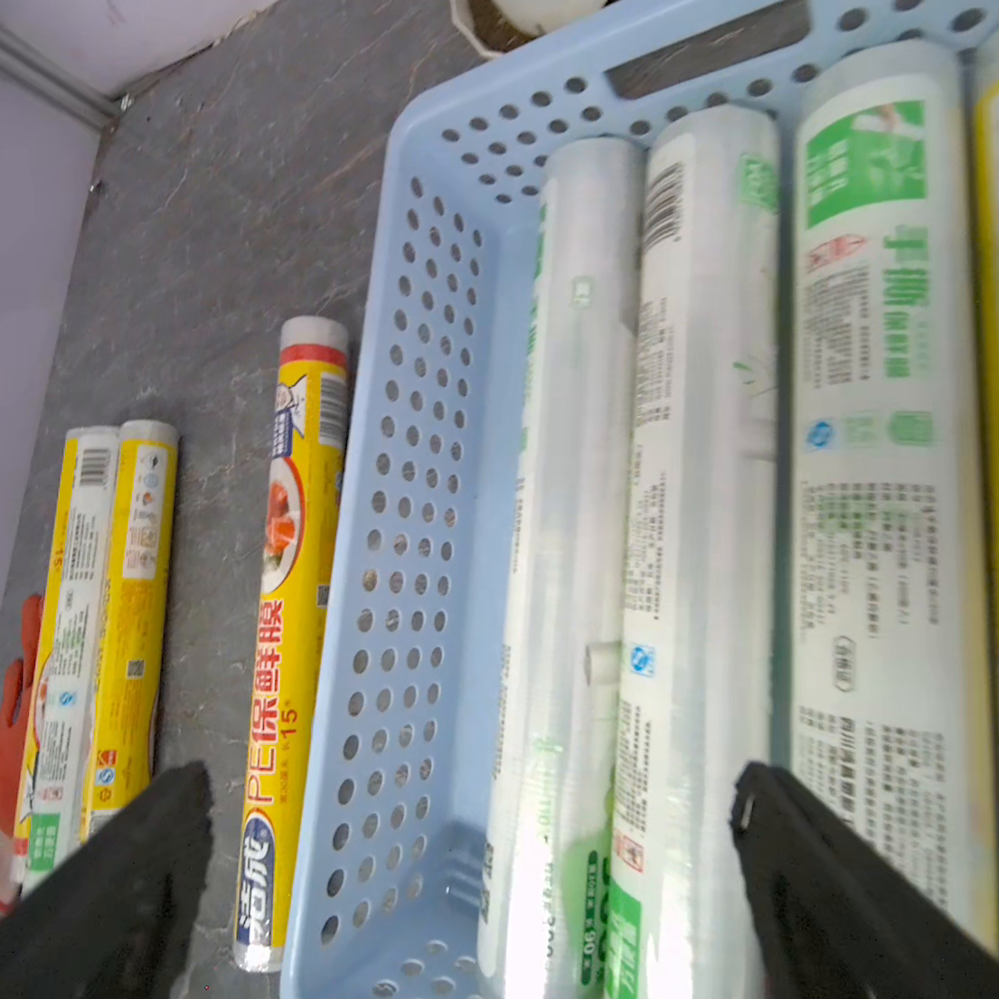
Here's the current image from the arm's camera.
- required vertical fingertip shift to the white green-labelled roll at (544, 878), wrist frame: Down: 4.6 in.
- sideways alignment to the basket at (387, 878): Left: 1.3 in.
- the white green-labelled roll at (544, 878) L/R of the jaws: Right.
- in-hand camera vertical offset from the tool axis to the basket: Down: 6.3 in.
- the white green-labelled roll at (544, 878) along-axis offset from fingertips: 2.4 in.
